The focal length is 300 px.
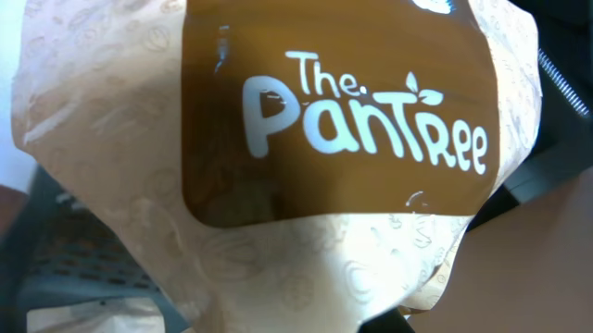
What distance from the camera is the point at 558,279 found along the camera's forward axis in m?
0.617

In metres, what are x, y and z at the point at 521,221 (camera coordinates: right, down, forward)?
(0.529, 0.130, 0.708)

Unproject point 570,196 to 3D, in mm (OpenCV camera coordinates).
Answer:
(599, 66, 656)

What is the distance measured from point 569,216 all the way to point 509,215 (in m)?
0.113

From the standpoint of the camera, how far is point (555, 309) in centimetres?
60.3

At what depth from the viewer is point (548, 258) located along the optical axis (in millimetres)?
643

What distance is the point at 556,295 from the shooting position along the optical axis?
0.610 meters

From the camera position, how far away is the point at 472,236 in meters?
0.774

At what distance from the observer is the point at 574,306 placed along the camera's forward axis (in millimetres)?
585

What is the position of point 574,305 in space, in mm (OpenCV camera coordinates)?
(541, 273, 585)

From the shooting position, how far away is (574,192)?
65.3 cm

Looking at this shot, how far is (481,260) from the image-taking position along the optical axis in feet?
2.414

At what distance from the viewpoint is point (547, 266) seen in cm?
63.9
